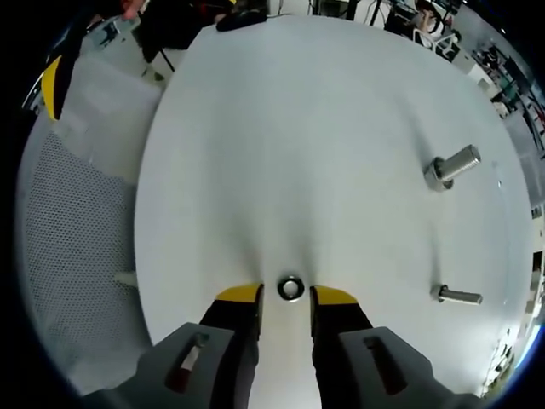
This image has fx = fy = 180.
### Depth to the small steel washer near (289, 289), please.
12.1 cm.

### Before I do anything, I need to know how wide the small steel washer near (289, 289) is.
Approximately 1.9 cm.

